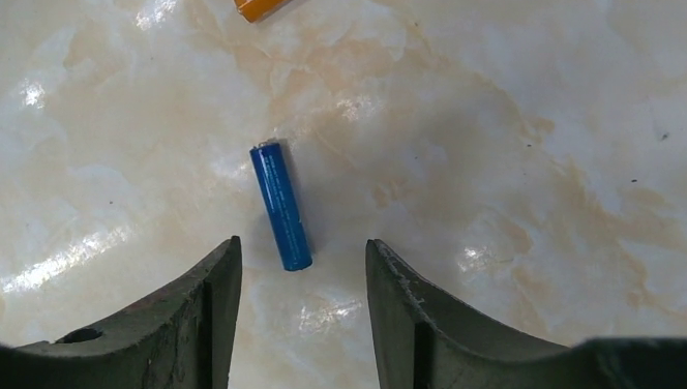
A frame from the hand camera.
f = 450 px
sensor-to-spot at 460,182 distance ... 15 cm.
dist the spot at 213,132 to the spot at 674,172 ... 14 cm.
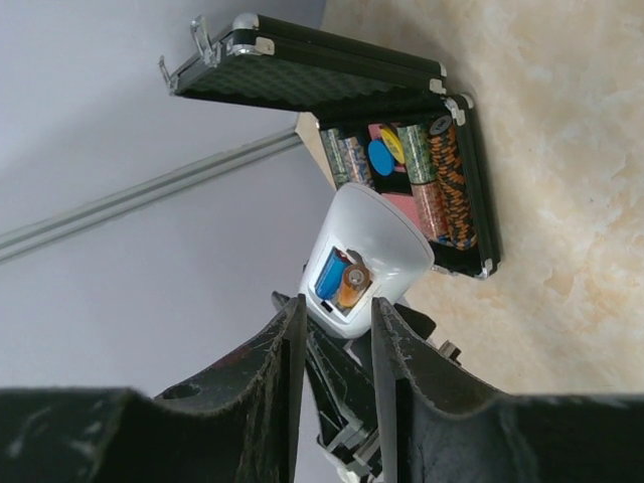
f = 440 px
sensor-to-spot at 456,433 distance ... 4 cm.
dist the spot at 456,433 to the spot at 574,112 ... 38 cm.
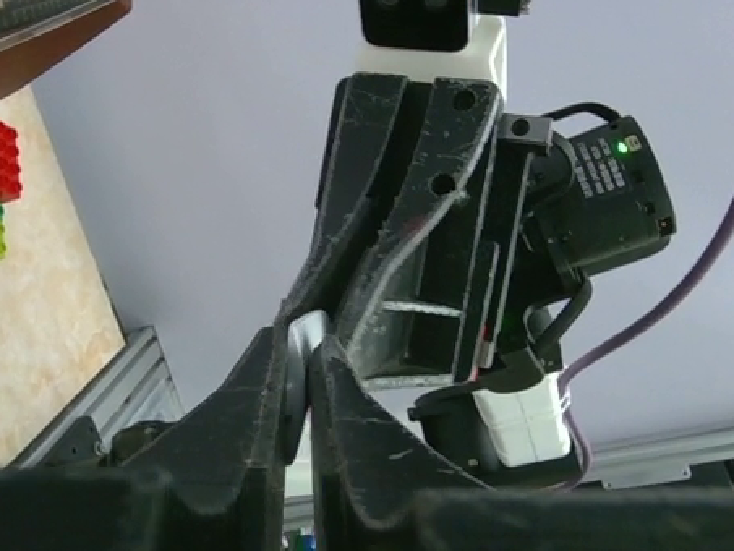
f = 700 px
sensor-to-spot at 448,132 distance ... 23 cm.
dist the spot at 558,80 to the spot at 448,132 ... 59 cm.
